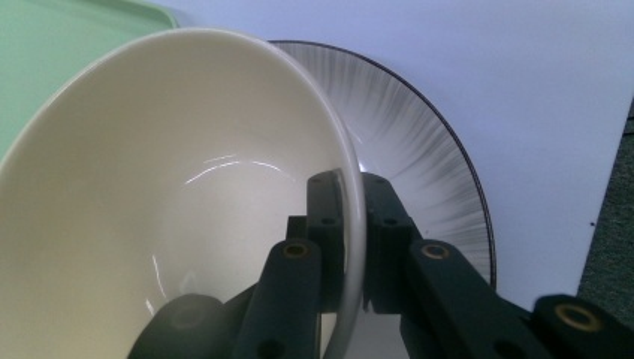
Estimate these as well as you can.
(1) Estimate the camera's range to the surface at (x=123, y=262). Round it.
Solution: 14cm
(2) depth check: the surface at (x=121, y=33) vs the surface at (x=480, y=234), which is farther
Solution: The surface at (x=121, y=33)
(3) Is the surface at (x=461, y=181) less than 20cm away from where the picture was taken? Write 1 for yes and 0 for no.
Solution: 1
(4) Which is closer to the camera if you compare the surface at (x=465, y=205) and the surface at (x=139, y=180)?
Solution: The surface at (x=465, y=205)
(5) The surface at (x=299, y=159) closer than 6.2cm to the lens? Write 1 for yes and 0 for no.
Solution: 0
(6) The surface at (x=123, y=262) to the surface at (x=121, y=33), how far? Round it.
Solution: 16cm
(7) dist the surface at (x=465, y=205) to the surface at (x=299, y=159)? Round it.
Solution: 6cm
